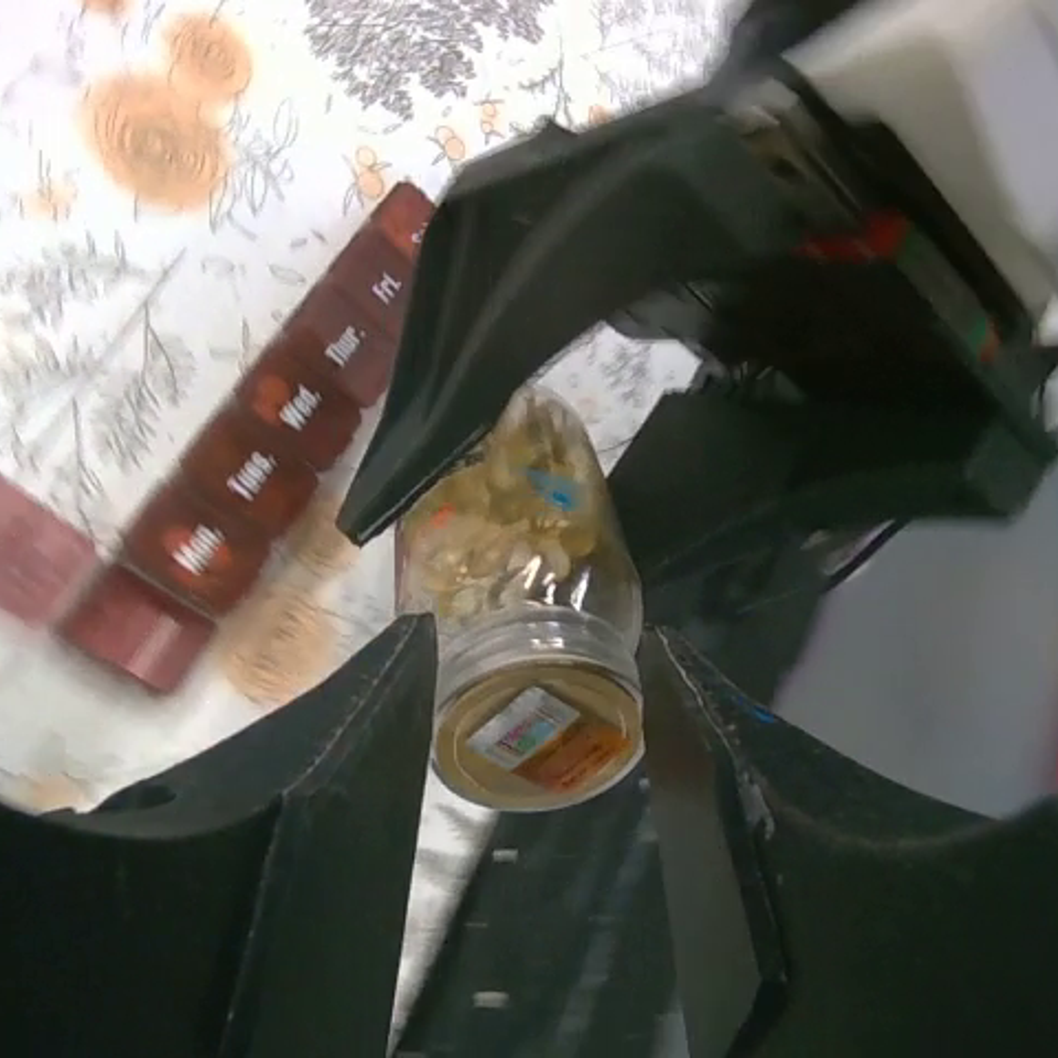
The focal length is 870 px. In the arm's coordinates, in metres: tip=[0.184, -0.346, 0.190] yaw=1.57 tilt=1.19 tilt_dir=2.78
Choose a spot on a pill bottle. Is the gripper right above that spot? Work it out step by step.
Pill bottle: pixel (521, 567)
Where the gripper would land: (536, 641)
Error right in the picture ≈ 0.002 m
Error up in the picture ≈ 0.014 m
Picture right, in the arm's axes = (cos(yaw), sin(yaw)) = (cos(1.57), sin(1.57)) = (0.001, 1.000)
Picture up, in the arm's axes = (-sin(yaw), cos(yaw)) = (-1.000, 0.001)
Move = error right × picture right + error up × picture up = 0.002 × (0.001, 1.000) + 0.014 × (-1.000, 0.001) = (-0.014, 0.002) m
Target = tip + move = (0.184, -0.346) + (-0.014, 0.002) = (0.170, -0.344) m
Distance to move = √((-0.014)² + 0.002²) = 0.014 m
Lined up (within 0.02 m)? 0.014 < 0.02, so yes
